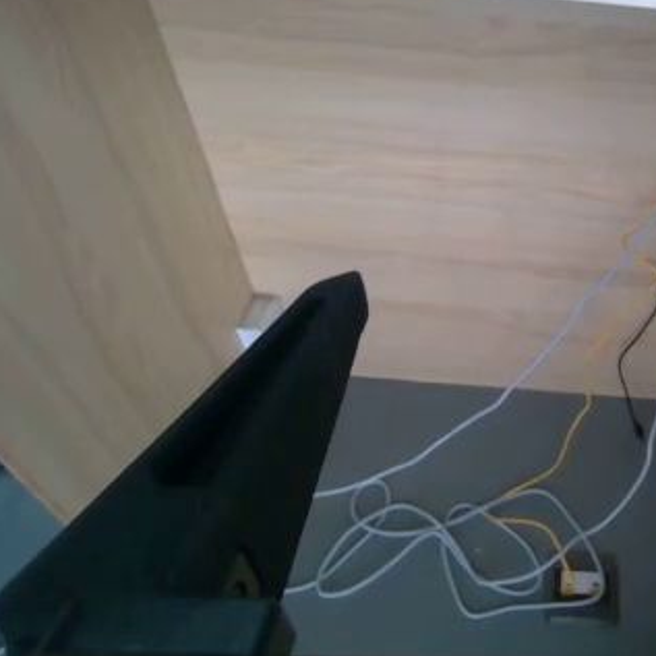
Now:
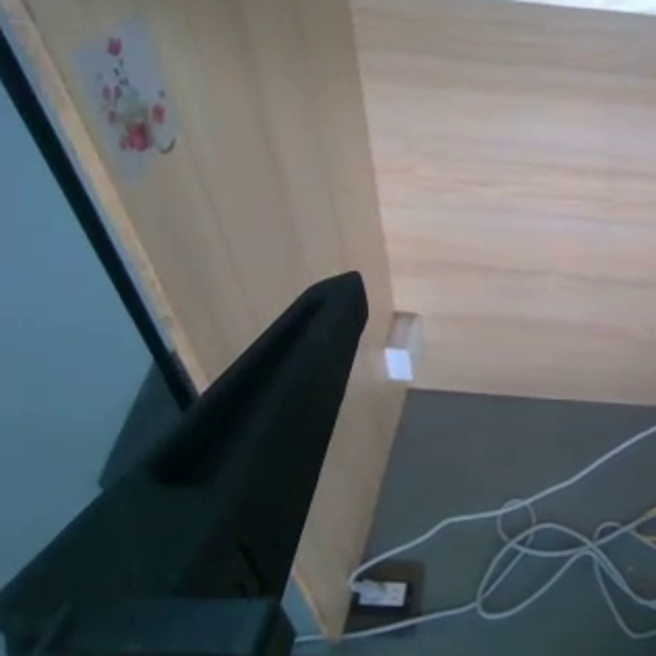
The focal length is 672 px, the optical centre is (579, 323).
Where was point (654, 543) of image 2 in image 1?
[506, 524]
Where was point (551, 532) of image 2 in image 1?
[403, 513]
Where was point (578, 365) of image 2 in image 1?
[442, 346]
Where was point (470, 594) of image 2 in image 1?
[311, 574]
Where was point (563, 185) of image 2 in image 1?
[387, 161]
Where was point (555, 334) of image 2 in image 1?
[413, 314]
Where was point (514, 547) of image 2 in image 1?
[362, 527]
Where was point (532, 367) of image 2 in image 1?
[398, 348]
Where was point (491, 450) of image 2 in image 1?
[354, 429]
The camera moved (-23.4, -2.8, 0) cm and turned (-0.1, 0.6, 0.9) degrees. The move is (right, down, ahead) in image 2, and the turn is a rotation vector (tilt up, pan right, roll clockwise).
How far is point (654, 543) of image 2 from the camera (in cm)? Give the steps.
In image 1: (506, 524)
Lens distortion: small
Without the rotation = (506, 524) rotated by (0.1, -0.6, -0.9) degrees = (502, 524)
Parallax in x = 502 - 654 = -152 px
Pixels from centre = 502 - 579 = -77 px
Depth = (focal length · move right - pixels from centre · move ahead) / parallax = (672 · (-23.4) - (-77) · 0) / (-152) = (-15724.8 - 0) / (-152) = -15724.8 / (-152) = 103.5 cm
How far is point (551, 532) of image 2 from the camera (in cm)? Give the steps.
In image 1: (403, 513)
Lens distortion: small
Without the rotation = (403, 513) rotated by (0.1, -0.6, -0.9) degrees = (399, 515)
Parallax in x = 399 - 551 = -152 px
Pixels from centre = 399 - 579 = -180 px
Depth = (focal length · move right - pixels from centre · move ahead) / parallax = (672 · (-23.4) - (-180) · 0) / (-152) = (-15724.8 - 0) / (-152) = -15724.8 / (-152) = 103.5 cm
